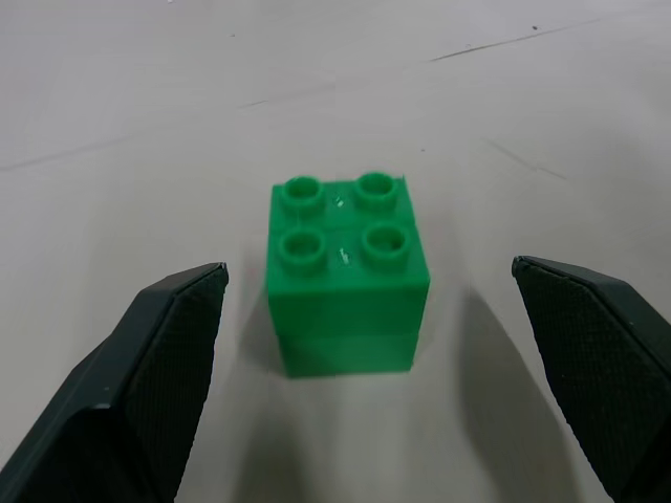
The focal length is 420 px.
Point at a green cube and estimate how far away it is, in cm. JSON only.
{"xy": [348, 277], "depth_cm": 9.0}
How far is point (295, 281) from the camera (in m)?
0.090
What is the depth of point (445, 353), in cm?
11.9
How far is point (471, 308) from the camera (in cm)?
12.7
